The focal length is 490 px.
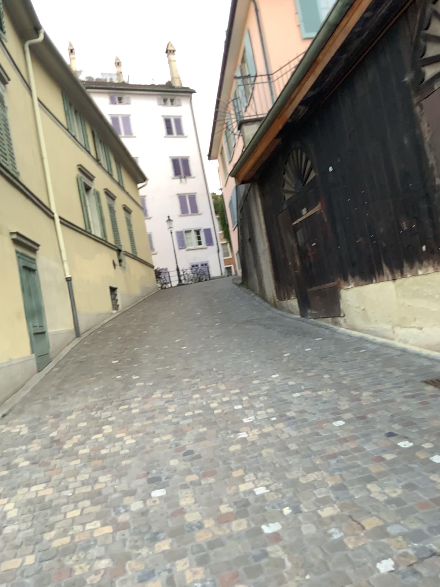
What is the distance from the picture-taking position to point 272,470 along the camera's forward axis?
3.24 m

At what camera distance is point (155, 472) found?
345 centimetres

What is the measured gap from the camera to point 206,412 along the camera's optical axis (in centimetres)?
458

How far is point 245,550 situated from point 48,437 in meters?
2.75

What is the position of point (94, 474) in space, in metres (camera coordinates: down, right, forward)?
(1.34, -0.93, 3.57)

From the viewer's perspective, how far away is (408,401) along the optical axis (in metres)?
4.10

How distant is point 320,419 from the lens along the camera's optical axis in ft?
13.1

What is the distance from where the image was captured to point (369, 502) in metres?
2.67

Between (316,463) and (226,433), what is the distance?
0.96m

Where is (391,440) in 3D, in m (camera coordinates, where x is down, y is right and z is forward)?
(1.03, 1.19, 3.39)

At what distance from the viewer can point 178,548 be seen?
2.51 m

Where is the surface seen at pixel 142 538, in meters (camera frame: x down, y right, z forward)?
(1.34, -0.43, 2.64)

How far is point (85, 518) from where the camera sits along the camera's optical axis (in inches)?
116

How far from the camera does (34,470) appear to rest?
3.82 meters
